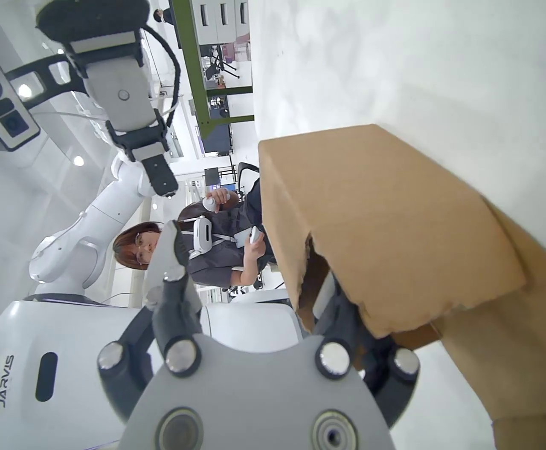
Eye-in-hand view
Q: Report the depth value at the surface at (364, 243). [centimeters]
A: I'd say 6.7 cm.
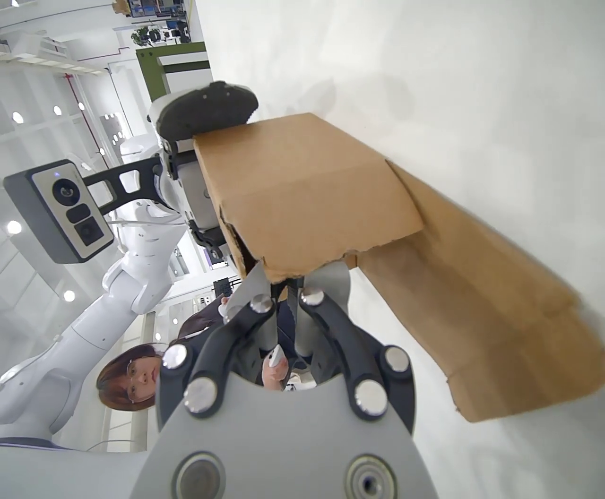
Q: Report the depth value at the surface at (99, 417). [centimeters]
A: I'd say 353.0 cm.
